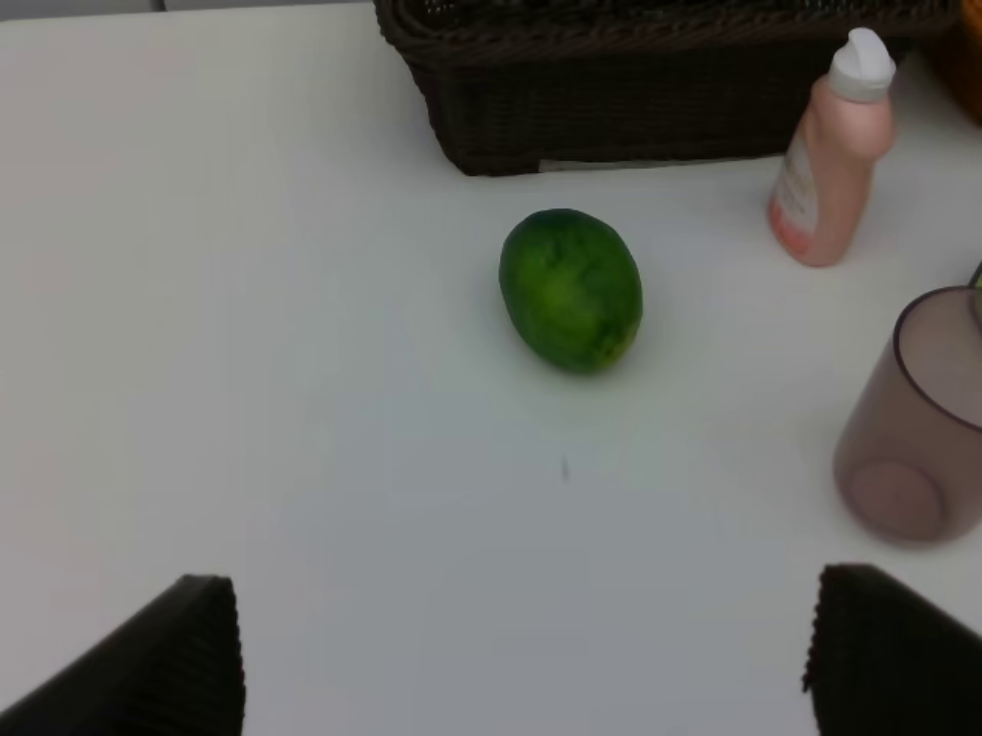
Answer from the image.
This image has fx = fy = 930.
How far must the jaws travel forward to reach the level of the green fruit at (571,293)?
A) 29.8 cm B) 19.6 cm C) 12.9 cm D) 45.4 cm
A

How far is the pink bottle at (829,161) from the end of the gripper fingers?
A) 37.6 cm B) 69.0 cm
A

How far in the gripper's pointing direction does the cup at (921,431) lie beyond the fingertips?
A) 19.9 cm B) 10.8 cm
A

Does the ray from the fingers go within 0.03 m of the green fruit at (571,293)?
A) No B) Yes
A

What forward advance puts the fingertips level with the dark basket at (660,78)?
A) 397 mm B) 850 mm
A

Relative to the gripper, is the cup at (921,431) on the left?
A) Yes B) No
B

